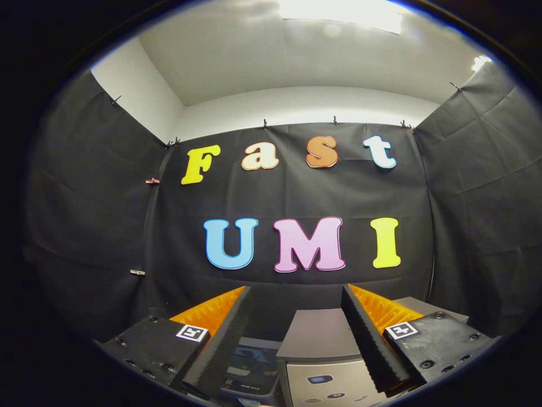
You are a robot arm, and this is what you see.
Can you tell how far pixel (285, 73) is from the camera? [m]
1.81 meters
the black cloth wall at (293, 193) or pixel (257, 285) nearer to camera
Pixel (257, 285)
Is pixel (215, 92) more than 1 meter from where the picture was taken? Write 1 for yes and 0 for no.
1
which is nearer, pixel (224, 242) or pixel (247, 138)
Pixel (224, 242)
Tell me the distance from the viewpoint to pixel (199, 137). [m]
1.40 meters
Need depth of pixel (247, 87) from the camera. [m]
2.06 meters
Can you measure pixel (215, 92) to the black cloth wall at (293, 193)? [m]
2.26 meters
